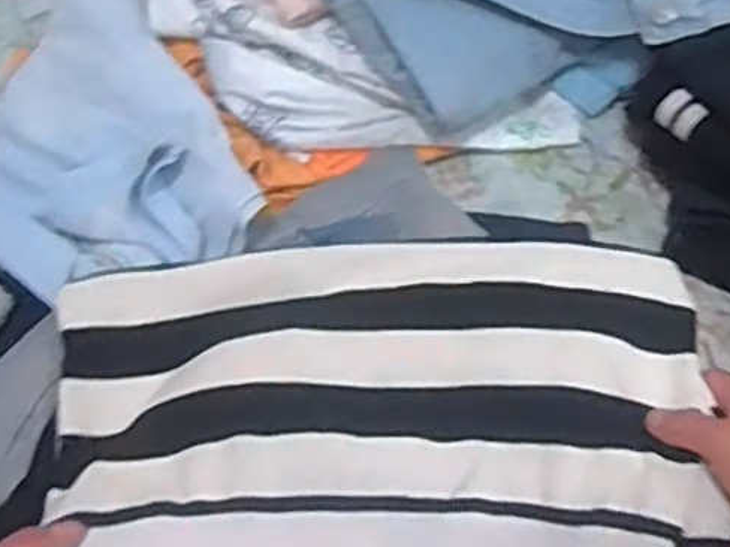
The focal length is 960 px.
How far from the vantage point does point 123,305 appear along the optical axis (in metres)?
0.610

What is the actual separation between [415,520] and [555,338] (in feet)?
0.415

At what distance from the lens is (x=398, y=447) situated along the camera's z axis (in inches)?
21.43

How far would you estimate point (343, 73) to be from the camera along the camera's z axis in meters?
0.681

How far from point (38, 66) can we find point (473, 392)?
42.2 centimetres

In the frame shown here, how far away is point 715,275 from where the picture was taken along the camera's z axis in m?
0.619

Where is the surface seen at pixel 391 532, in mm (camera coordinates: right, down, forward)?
(16, 136, 529)

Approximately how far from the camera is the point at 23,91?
0.738 meters

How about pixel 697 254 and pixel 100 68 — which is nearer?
pixel 697 254

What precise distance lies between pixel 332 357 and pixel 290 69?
0.811 feet

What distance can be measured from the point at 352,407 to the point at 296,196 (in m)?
0.191

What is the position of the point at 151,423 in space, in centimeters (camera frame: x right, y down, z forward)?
(-11.9, 8.4, 57.8)

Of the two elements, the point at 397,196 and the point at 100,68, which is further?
the point at 100,68

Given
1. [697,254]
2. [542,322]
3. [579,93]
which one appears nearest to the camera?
[542,322]

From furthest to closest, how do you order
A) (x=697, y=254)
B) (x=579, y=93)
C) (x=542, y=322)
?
1. (x=579, y=93)
2. (x=697, y=254)
3. (x=542, y=322)

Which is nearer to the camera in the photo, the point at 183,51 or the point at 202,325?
the point at 202,325

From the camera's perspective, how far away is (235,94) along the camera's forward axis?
27.80 inches

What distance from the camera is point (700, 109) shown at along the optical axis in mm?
597

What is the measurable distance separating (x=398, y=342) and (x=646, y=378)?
5.63 inches

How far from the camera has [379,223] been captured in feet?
2.106

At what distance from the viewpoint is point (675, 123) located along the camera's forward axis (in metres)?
0.608

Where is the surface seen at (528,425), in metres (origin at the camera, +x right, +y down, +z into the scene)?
(0.092, 0.084, 0.539)

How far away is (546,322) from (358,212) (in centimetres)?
15.8
